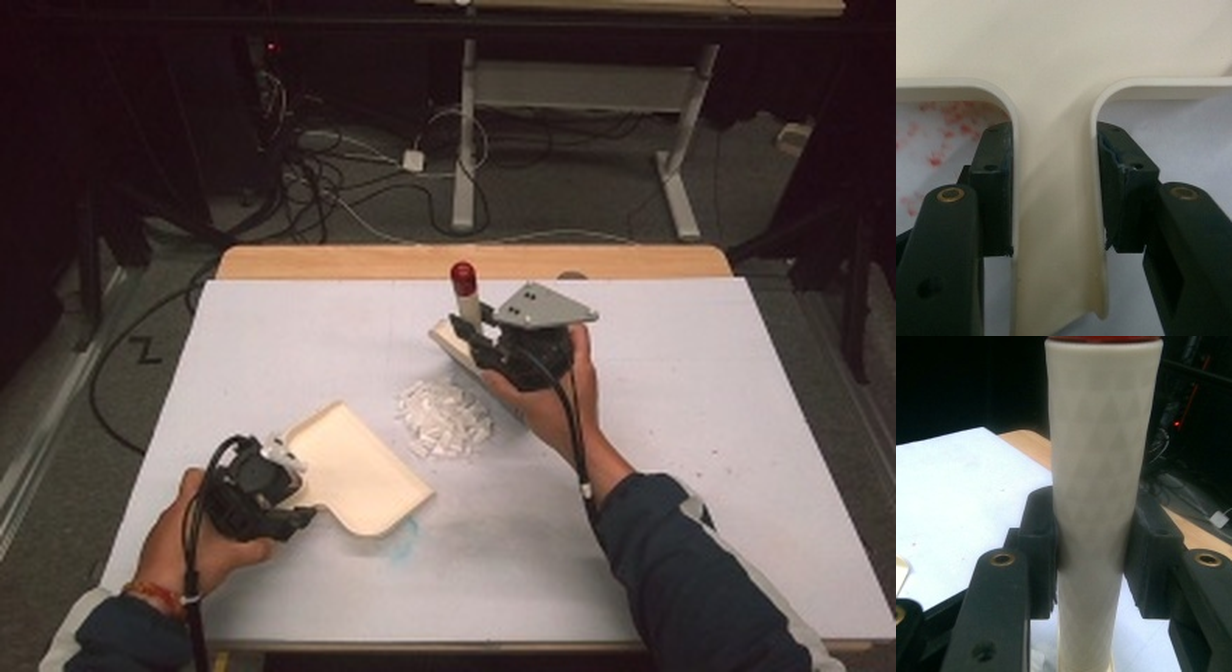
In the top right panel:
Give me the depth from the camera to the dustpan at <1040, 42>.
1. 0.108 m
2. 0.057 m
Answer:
1
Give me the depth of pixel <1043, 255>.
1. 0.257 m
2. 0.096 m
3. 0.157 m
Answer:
2
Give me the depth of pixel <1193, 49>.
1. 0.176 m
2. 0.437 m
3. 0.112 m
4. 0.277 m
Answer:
3
